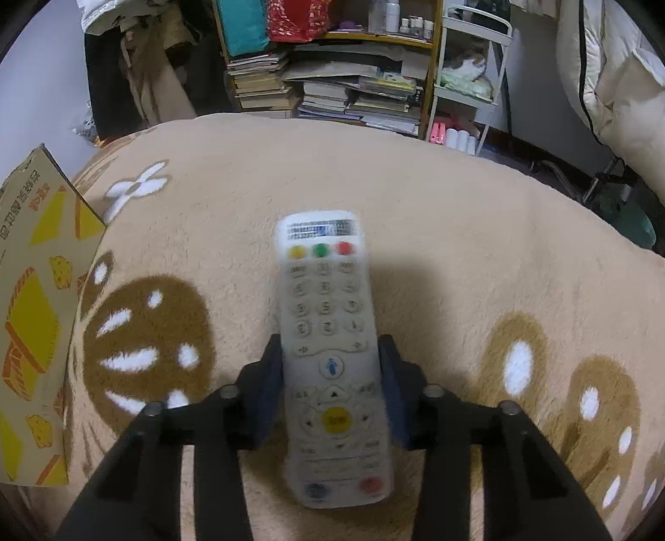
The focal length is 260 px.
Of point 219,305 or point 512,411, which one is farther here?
point 219,305

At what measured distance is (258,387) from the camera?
0.080 metres

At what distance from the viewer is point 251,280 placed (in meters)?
0.142

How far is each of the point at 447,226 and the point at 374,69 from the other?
2.576 ft

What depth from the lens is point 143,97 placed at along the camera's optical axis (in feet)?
2.010

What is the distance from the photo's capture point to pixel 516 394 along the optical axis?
101 millimetres

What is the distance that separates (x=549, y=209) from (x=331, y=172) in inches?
7.72

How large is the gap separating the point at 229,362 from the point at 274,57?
0.880 m

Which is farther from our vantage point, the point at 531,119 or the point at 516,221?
the point at 531,119

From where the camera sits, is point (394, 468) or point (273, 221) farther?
point (273, 221)

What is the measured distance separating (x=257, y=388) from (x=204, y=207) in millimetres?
144

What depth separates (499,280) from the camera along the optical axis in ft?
0.450

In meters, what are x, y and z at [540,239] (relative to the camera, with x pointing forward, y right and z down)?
(0.153, 0.158, -0.024)

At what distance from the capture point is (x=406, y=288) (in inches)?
5.40

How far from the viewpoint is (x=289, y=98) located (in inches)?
29.75

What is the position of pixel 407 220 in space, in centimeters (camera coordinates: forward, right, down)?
(16.2, 4.8, -3.2)

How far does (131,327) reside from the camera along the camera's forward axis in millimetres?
127

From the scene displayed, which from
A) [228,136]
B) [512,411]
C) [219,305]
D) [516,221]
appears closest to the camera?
[512,411]

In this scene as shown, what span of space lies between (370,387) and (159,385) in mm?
112

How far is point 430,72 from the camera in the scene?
0.581m

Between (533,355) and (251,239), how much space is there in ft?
0.593

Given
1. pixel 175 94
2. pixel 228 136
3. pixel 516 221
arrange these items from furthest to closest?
1. pixel 175 94
2. pixel 228 136
3. pixel 516 221

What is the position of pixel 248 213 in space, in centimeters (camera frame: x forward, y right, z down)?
(16.7, -5.6, -3.8)
